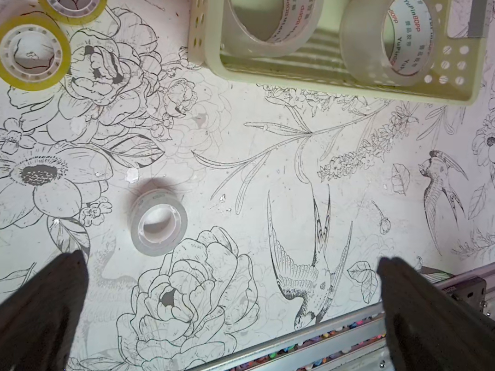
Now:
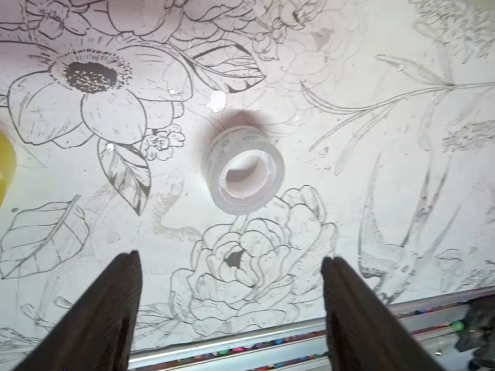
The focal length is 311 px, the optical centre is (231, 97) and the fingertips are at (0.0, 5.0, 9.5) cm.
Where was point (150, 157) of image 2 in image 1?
[87, 224]
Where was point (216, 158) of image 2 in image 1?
[134, 215]
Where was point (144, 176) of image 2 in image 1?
[84, 239]
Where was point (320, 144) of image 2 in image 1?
[218, 193]
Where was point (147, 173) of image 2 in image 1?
[86, 236]
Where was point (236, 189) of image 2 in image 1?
[155, 237]
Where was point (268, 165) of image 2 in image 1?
[175, 214]
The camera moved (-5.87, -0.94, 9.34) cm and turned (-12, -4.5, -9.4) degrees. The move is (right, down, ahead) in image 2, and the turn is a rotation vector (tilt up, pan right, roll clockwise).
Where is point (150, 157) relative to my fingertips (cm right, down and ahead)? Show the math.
Same point in image 1: (87, 224)
Lens distortion: small
Without the rotation = (87, 224) rotated by (12, 4.5, 9.4) degrees = (110, 130)
Shift in x = 110 − 150 = -40 px
Pixels from centre = 110 − 231 = -121 px
Depth = (focal length × move right − pixels from centre × move ahead) ÷ shift = (311 × (-5.87) − (-121) × 9.34) ÷ (-40) = (-1825.57 − (-1130.14)) ÷ (-40) = -695.43 ÷ (-40) = 17.4 cm
Right of the camera ≈ -4.5 cm
Down from the camera ≈ 3.2 cm
From the fingertips = (right, down, depth) − fingertips = (-4.5, 3.2, 17.4) − (0.0, 5.0, 9.5) = (-4.5, -1.8, 7.9) cm
Would closing now pinch that exact spot? no
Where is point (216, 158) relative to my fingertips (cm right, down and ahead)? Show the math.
Same point in image 1: (134, 215)
Lens distortion: small
Without the rotation = (134, 215) rotated by (12, 4.5, 9.4) degrees = (153, 130)
Shift in x = 153 − 216 = -63 px
Pixels from centre = 153 − 231 = -78 px
Depth = (focal length × move right − pixels from centre × move ahead) ÷ shift = (311 × (-5.87) − (-78) × 9.34) ÷ (-63) = (-1825.57 − (-728.52)) ÷ (-63) = -1097.05 ÷ (-63) = 17.4 cm
Right of the camera ≈ -0.8 cm
Down from the camera ≈ 3.2 cm
From the fingertips = (right, down, depth) − fingertips = (-0.8, 3.2, 17.4) − (0.0, 5.0, 9.5) = (-0.8, -1.8, 7.9) cm
Would closing now pinch that exact spot? no
